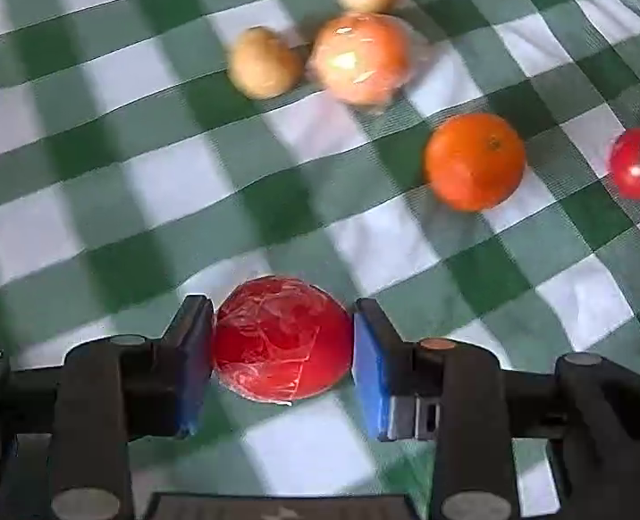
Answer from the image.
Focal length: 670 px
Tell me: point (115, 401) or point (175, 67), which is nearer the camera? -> point (115, 401)
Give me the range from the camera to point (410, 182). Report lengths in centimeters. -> ~25.5 centimeters
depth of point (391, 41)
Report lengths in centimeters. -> ~24.5 centimeters
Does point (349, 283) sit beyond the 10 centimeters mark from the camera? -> yes
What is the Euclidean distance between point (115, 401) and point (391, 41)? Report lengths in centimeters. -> ~19.8 centimeters
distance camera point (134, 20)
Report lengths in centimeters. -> ~27.0 centimeters
